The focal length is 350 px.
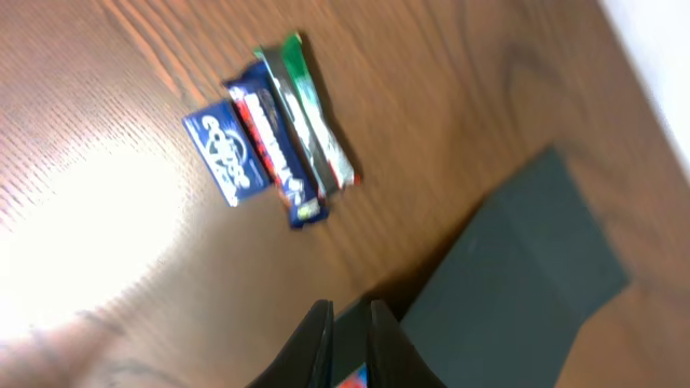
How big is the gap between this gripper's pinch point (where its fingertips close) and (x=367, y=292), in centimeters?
25.9

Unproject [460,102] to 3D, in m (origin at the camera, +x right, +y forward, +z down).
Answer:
(0.105, 0.324, -0.085)

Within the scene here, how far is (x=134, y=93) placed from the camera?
280 millimetres

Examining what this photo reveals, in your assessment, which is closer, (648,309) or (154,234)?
(154,234)

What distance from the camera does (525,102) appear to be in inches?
13.14

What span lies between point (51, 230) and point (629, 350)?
0.62m

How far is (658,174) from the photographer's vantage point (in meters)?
0.37

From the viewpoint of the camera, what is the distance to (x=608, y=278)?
38.7 cm

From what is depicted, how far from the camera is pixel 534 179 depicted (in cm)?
34.8

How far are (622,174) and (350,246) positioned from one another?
29.8 centimetres

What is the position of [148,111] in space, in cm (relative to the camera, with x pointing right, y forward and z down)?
(-16.3, 28.5, -6.8)

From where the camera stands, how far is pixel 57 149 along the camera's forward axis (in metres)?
0.28

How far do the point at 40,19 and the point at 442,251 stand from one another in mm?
387

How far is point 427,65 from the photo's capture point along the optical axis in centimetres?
31.2

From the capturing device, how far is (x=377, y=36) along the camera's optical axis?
0.30m

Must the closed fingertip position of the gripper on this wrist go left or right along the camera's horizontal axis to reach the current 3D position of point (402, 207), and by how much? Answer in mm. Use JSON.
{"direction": "right", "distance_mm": 53}

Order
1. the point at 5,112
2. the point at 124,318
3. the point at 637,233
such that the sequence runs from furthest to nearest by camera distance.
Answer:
the point at 637,233, the point at 124,318, the point at 5,112

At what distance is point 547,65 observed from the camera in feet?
1.08

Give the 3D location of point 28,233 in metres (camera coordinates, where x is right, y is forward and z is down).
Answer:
(-0.265, 0.288, 0.033)

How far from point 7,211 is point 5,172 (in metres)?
0.03

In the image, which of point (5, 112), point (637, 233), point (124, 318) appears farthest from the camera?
point (637, 233)

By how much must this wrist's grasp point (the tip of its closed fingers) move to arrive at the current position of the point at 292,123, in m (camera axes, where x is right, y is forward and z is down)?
(-0.044, 0.192, -0.092)

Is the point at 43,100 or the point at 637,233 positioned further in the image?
the point at 637,233

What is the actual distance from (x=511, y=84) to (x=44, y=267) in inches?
17.56

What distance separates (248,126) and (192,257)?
0.13 metres

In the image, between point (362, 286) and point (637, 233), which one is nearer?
point (362, 286)

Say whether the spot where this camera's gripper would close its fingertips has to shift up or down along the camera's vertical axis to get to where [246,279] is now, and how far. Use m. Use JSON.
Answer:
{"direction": "down", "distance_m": 0.046}
